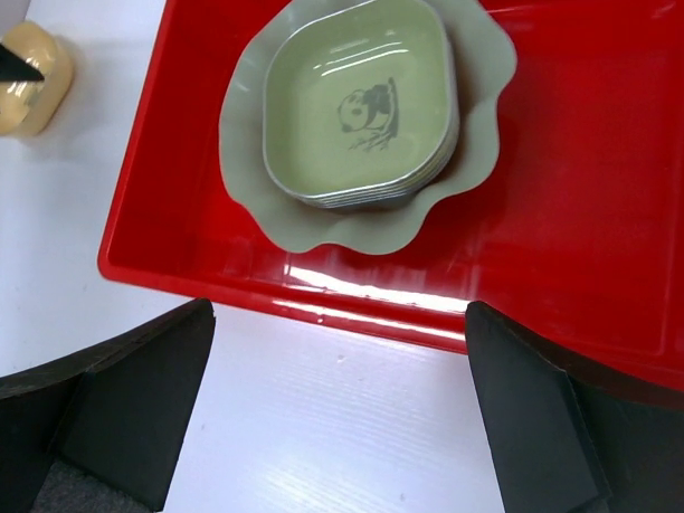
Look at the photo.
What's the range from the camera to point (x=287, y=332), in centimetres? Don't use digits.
thirty-seven centimetres
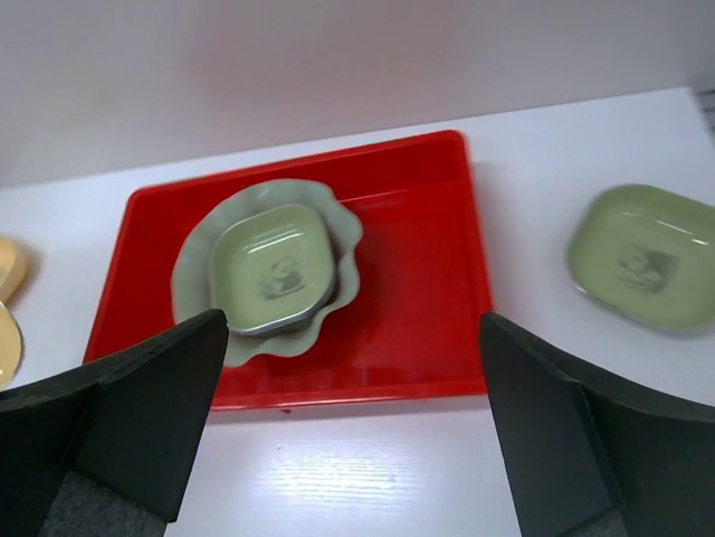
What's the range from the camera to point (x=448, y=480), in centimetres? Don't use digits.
forty-one centimetres
